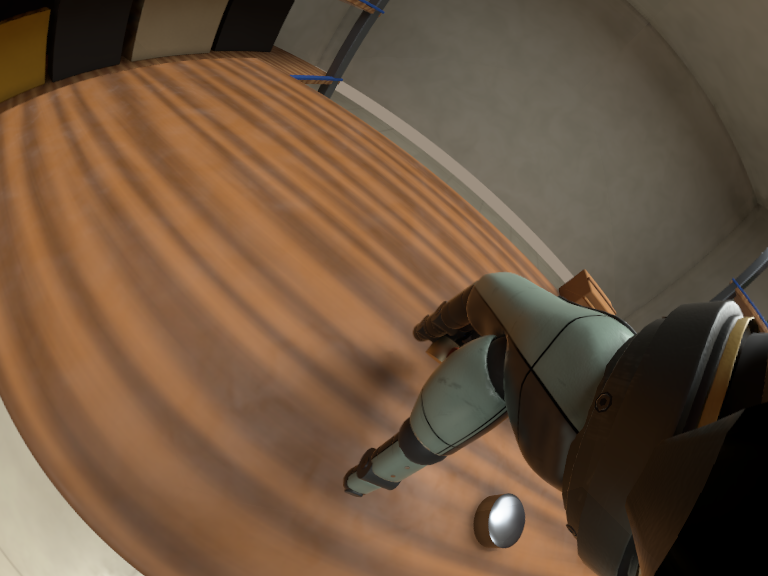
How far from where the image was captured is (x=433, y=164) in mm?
2977

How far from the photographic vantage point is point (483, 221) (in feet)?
1.78

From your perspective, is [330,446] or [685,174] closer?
[330,446]

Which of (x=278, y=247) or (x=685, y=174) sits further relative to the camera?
(x=685, y=174)

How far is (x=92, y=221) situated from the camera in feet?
0.50

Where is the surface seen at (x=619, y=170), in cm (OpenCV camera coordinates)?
(297.8, -148.6, 266.1)

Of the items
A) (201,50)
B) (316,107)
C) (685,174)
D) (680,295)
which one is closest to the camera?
(316,107)

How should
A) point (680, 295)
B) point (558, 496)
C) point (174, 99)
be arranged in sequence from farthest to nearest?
point (680, 295)
point (174, 99)
point (558, 496)

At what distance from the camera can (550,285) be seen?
563 mm

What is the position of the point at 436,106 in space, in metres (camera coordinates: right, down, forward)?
(0.676, -2.337, 3.244)

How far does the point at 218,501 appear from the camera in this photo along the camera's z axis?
117mm

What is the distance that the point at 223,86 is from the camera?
36.6 centimetres

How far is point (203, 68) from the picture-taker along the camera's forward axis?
37.4cm

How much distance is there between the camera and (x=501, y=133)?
10.248 ft

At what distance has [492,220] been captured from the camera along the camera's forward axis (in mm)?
2921

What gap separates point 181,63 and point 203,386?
602 millimetres

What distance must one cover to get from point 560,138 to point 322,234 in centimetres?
382.4

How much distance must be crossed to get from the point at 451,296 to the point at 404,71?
12.998 ft

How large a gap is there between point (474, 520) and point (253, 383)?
8.20 inches

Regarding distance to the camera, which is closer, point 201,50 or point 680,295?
point 201,50

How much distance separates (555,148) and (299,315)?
3.90m

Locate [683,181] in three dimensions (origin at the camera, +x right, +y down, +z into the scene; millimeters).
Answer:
(3939, -1401, 2221)

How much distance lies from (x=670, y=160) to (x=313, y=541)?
4601mm
